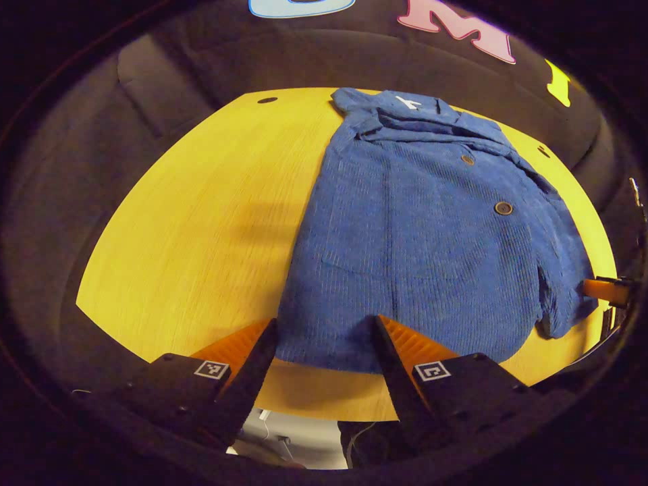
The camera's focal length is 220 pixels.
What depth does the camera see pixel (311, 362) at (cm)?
12.9 cm.
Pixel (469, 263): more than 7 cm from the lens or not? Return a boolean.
True
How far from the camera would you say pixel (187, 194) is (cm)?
25.0 cm.
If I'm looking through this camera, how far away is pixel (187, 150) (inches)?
12.8 in.
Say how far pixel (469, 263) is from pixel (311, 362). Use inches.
6.3 in.
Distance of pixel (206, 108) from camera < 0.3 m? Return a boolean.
False
